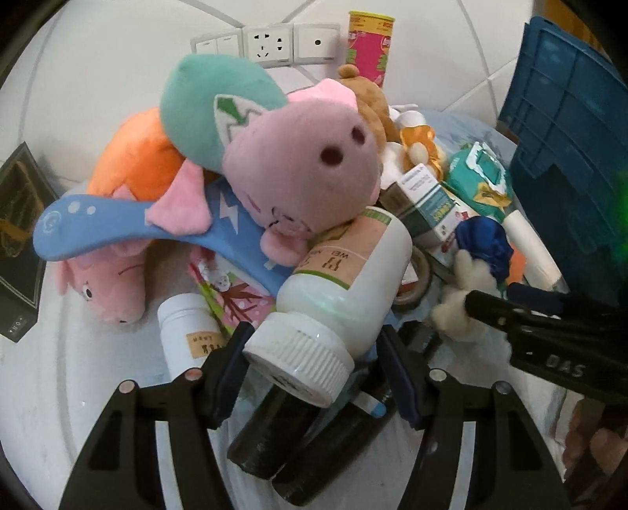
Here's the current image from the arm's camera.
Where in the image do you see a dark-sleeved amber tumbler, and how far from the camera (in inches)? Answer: I can't answer that: there isn't a dark-sleeved amber tumbler in the photo.
Need depth of the white bottle near column 345, row 275 from the camera. [inches] Answer: 3.9 inches
Depth to the pig toy near column 302, row 173, please. [inches] Answer: 3.7 inches
